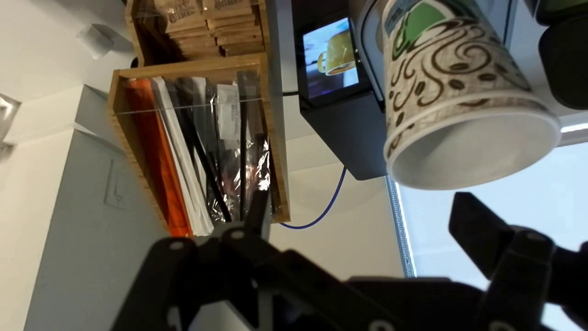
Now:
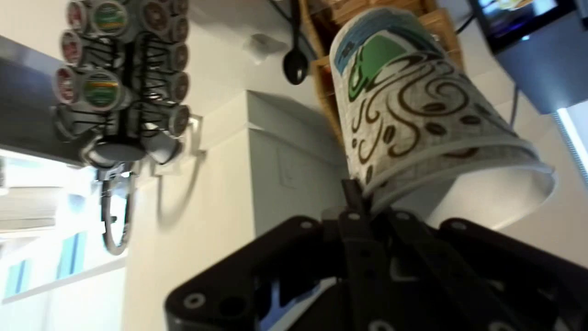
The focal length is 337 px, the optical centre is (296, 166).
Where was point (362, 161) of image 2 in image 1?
moved
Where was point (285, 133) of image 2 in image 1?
hidden
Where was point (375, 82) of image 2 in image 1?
moved
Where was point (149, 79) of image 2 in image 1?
out of view
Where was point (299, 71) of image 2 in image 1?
hidden
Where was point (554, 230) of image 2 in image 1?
hidden
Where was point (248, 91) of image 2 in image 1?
[85, 86]
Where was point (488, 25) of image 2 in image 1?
[306, 84]
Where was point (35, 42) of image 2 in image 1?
out of view
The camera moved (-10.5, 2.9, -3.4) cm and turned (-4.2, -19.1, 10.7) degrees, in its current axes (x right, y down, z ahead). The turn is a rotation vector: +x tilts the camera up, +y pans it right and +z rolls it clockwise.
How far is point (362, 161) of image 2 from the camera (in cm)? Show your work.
Match in image 1: it moved, so can't triangulate
Depth by eye ≈ 15.4 cm
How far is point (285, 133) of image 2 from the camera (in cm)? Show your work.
Match in image 1: hidden, so can't triangulate
Depth by eye ≈ 100.8 cm
